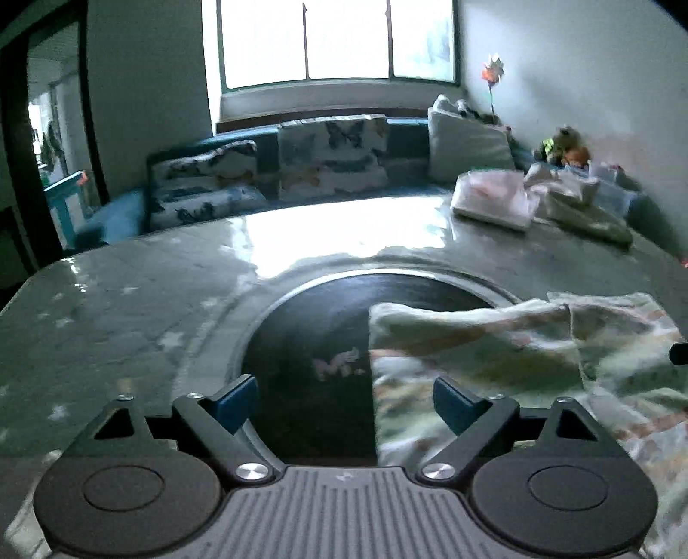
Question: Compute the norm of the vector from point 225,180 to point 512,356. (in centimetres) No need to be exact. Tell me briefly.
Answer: Measured point to point, point 225,180 and point 512,356 are 163 centimetres apart.

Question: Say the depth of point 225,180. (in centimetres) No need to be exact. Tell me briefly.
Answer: Point 225,180 has a depth from the camera of 149 centimetres.

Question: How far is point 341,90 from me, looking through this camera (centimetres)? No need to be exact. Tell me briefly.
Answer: From the lens, point 341,90 is about 206 centimetres away.

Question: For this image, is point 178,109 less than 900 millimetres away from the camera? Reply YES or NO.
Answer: NO.

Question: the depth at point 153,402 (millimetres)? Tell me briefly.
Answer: In this image, the depth of point 153,402 is roughly 192 millimetres.

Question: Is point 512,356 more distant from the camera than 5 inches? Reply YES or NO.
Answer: YES.

